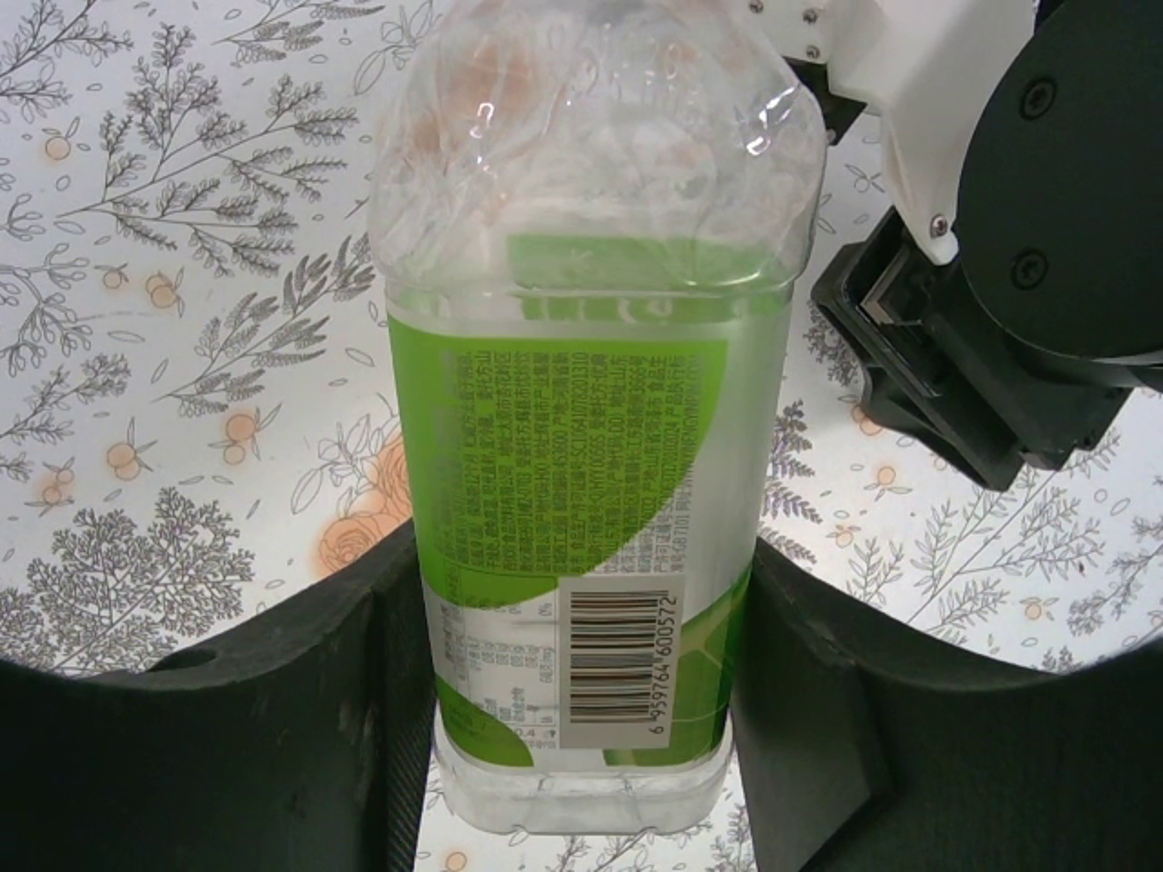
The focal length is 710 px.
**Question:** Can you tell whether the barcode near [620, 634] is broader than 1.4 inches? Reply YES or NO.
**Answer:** NO

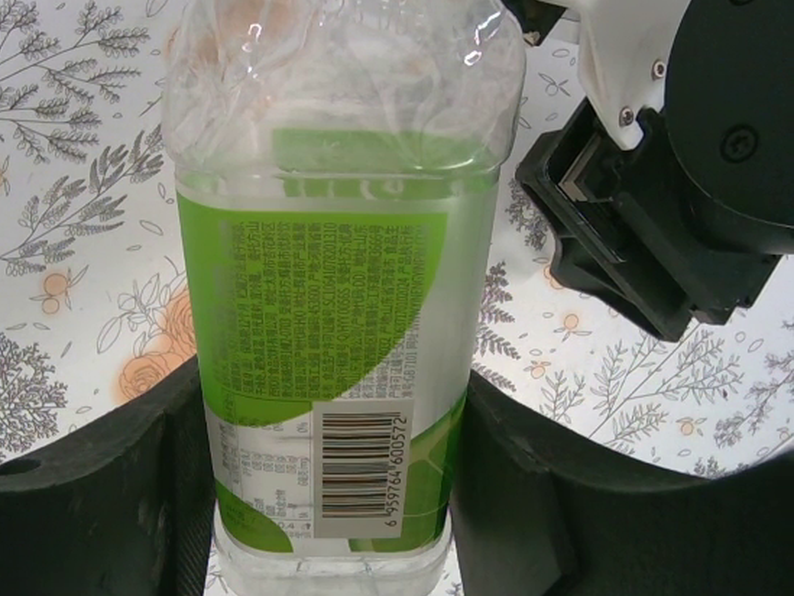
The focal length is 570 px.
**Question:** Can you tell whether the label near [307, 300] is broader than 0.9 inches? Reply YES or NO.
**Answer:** YES

